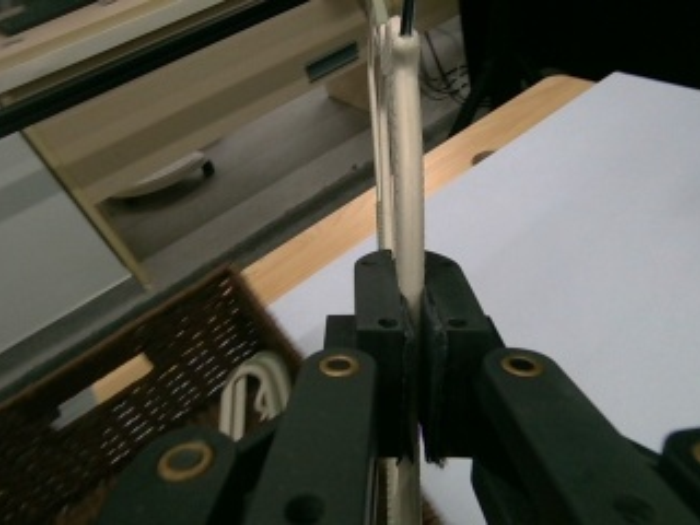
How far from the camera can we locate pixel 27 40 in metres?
1.150

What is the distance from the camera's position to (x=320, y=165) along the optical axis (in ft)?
6.046

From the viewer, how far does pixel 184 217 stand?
1.795 m

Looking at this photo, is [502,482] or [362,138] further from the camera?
[362,138]

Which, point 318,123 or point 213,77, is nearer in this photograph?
point 213,77

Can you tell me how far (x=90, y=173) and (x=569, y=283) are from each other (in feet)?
4.305

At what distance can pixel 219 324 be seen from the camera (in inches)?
15.53

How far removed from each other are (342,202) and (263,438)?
160.5 cm

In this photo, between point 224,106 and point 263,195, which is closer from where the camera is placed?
point 224,106

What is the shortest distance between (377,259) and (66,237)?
4.758 ft

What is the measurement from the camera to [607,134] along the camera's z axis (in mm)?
579

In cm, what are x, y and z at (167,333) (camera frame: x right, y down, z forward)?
(-14.2, 5.5, 36.9)

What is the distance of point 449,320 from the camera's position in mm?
81

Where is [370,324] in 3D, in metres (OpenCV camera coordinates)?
(0.004, 0.011, 0.081)

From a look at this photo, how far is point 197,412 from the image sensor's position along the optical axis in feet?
1.370

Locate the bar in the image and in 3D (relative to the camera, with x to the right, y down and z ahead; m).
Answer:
(405, 165), at (0.010, -0.018, 0.087)

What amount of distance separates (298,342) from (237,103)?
3.923 ft

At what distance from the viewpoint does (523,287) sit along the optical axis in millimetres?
443
